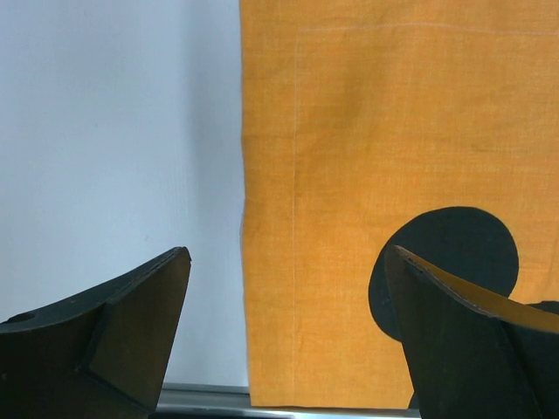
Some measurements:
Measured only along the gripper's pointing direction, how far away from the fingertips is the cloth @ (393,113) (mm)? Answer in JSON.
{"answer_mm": 160}
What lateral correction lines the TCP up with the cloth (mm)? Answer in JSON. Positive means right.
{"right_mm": 87}
